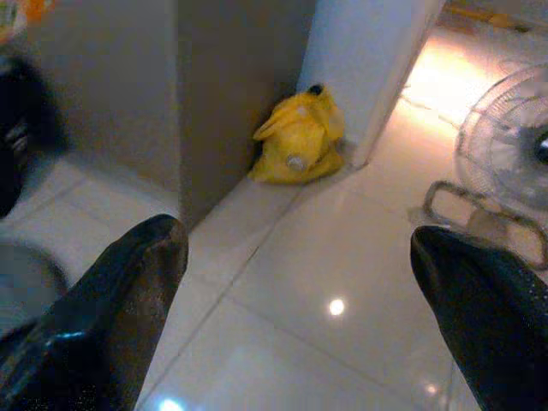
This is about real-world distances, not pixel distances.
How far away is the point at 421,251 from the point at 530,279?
2.9cm

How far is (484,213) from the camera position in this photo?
1184mm

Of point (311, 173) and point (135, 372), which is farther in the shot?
point (311, 173)

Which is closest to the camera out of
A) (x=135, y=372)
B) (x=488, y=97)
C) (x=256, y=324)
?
(x=135, y=372)

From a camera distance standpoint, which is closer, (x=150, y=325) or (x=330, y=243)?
(x=150, y=325)

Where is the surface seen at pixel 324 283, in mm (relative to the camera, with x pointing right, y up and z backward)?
(131, -208, -909)

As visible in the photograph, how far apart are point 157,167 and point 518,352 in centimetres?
90.6

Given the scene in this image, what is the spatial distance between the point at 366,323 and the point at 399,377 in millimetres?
134

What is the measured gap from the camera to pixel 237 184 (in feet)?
3.543

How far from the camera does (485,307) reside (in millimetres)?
70

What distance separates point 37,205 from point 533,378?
1086 millimetres

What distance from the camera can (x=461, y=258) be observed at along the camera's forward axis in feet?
0.252

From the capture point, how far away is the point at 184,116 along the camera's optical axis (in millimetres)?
699

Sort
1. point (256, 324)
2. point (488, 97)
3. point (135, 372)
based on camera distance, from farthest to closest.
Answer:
1. point (488, 97)
2. point (256, 324)
3. point (135, 372)

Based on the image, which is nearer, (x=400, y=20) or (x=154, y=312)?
(x=154, y=312)

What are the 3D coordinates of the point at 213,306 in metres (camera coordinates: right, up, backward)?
(-0.143, -0.242, -0.826)

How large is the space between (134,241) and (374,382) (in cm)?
84.8

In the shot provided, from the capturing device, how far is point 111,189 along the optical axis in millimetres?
979

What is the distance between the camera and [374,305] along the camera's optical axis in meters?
0.895

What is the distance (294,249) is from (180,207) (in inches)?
12.91

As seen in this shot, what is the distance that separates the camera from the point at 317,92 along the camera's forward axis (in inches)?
42.77

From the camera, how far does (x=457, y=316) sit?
0.264 feet

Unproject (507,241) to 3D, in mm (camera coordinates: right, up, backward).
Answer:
(745, -121, -1109)
